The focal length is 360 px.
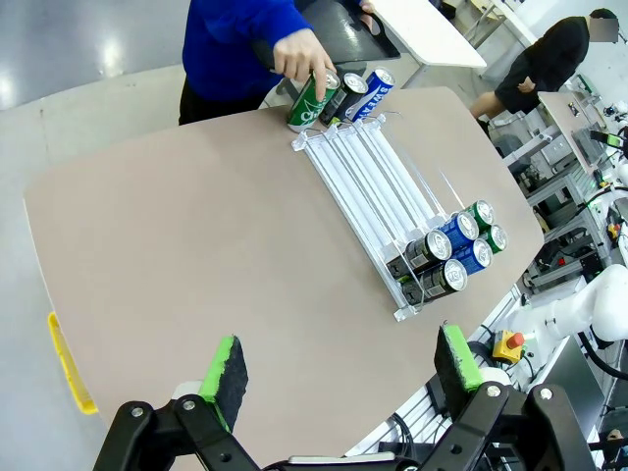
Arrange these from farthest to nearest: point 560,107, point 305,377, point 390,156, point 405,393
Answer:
point 560,107 → point 390,156 → point 405,393 → point 305,377

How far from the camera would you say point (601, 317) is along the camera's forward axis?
2.099 ft

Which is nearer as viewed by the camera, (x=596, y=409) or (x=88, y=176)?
(x=88, y=176)

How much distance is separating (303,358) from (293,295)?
0.097 metres

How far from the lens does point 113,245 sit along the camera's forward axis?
1.469ft

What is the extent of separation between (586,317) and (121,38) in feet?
8.200

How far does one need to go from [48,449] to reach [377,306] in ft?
4.092

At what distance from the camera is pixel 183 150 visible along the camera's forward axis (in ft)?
1.799

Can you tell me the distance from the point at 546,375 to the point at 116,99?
213.9 cm

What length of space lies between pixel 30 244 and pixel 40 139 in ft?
1.724

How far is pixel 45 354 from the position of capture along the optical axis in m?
0.970

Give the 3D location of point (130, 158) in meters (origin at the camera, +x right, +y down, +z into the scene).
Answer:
(-0.291, -0.130, 0.502)

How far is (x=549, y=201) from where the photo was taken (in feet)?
7.994

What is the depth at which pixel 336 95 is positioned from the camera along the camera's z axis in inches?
25.38

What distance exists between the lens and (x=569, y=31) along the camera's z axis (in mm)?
1453

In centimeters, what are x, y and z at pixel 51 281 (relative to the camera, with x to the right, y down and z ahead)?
(-35.8, 5.6, 39.0)

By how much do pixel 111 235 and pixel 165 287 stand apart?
11.0cm

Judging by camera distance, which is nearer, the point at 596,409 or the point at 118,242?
the point at 118,242

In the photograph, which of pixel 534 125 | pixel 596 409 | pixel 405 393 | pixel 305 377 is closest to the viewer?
pixel 305 377

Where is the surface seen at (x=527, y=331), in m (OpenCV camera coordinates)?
(0.616, 0.262, 0.873)

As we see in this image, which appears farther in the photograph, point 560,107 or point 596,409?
point 560,107

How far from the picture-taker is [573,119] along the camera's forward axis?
1981 mm

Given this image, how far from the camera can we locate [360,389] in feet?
1.732
